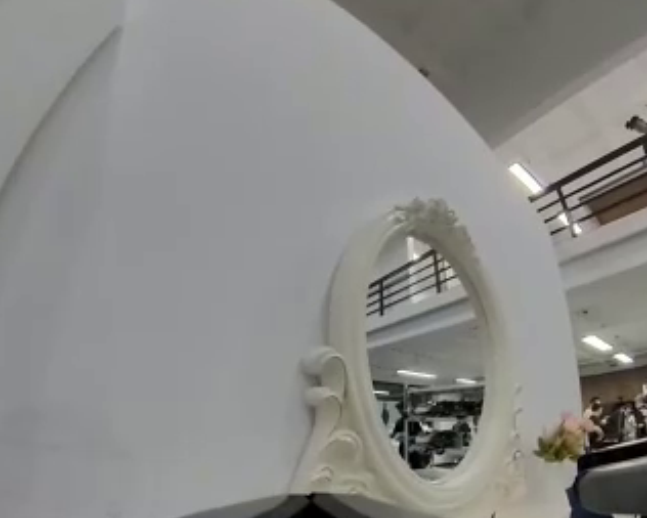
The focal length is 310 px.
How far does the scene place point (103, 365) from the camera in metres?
0.341

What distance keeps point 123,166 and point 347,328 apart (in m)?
0.471

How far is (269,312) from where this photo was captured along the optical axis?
1.642 ft

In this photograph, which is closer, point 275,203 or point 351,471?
point 351,471

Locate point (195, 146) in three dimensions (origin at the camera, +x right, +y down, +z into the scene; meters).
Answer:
(-0.239, -0.223, 0.571)

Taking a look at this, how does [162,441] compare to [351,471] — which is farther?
[351,471]

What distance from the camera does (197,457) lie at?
1.132 ft

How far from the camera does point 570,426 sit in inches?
24.62

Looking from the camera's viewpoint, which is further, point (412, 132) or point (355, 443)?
point (412, 132)

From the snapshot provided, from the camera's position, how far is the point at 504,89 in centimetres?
425.5

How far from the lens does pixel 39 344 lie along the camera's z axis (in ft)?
1.011

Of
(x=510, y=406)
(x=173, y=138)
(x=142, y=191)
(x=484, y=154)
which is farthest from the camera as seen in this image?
(x=484, y=154)

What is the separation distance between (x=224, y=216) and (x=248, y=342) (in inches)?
9.00

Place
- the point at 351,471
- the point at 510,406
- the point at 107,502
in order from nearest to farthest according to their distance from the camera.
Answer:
the point at 107,502
the point at 351,471
the point at 510,406

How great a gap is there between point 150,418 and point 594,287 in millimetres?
4448

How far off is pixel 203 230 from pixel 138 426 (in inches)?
12.73

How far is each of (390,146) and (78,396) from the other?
0.941 meters

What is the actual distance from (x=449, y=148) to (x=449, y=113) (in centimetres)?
31.1

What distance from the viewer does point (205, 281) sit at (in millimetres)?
469

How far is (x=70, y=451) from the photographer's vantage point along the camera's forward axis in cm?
27.0

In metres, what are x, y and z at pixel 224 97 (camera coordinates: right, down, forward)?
(-0.214, -0.370, 0.666)

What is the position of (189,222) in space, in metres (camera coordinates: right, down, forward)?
(-0.221, -0.068, 0.499)

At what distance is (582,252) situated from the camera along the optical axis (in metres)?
2.984
